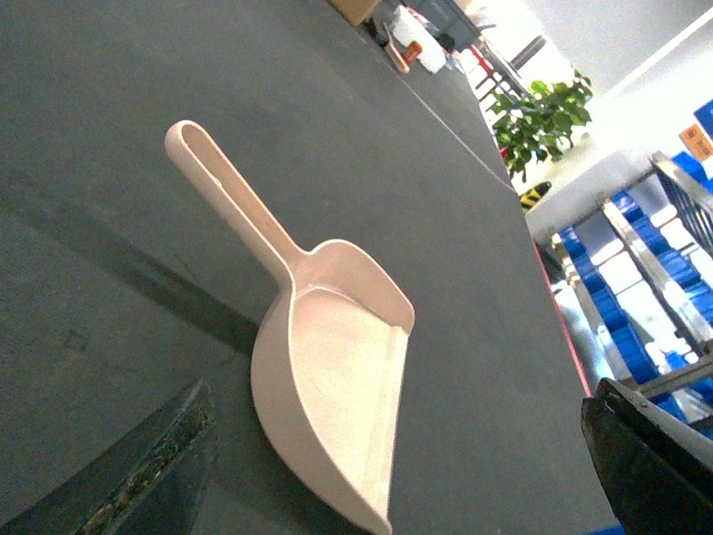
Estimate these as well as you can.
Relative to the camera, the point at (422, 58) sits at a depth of 1712 millimeters.
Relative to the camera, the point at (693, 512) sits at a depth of 72 millimeters.
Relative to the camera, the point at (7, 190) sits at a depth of 279 millimeters.
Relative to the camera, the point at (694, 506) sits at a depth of 71 millimeters.
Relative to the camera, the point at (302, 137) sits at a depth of 619 millimeters.
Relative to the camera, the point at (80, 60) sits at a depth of 393 millimeters.
